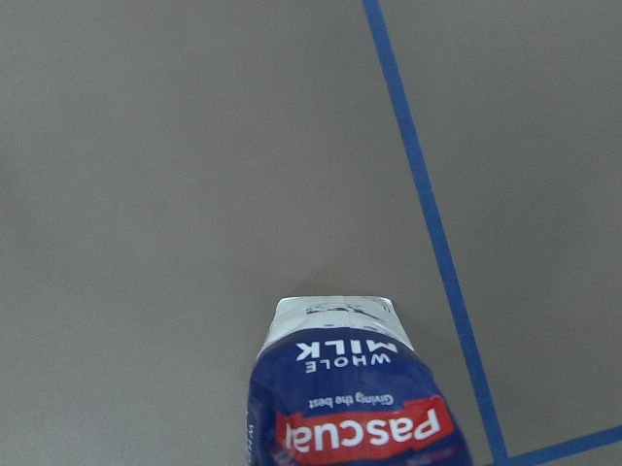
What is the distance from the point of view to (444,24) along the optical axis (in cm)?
29.0

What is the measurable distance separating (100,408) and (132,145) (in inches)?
6.92

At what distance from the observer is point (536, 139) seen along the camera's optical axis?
0.291 meters

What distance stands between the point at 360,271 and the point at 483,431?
13.4cm

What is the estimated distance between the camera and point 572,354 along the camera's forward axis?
29.5 centimetres

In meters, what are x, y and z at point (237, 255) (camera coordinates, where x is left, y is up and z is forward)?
(0.048, -0.013, 0.296)

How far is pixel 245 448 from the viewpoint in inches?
11.82

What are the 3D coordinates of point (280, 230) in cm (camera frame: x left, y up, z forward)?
(2.0, 0.3, 29.5)

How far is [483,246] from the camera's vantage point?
29.4cm

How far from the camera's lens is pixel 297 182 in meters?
0.294

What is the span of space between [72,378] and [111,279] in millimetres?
72

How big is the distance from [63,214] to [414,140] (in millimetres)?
234

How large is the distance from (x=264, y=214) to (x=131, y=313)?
110 millimetres

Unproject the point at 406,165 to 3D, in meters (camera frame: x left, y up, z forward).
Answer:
(-0.062, 0.045, 0.293)

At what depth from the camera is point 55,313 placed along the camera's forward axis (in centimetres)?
29.9

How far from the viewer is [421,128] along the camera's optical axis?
292mm

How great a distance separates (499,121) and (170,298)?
0.242 meters

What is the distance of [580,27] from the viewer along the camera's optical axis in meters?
0.289
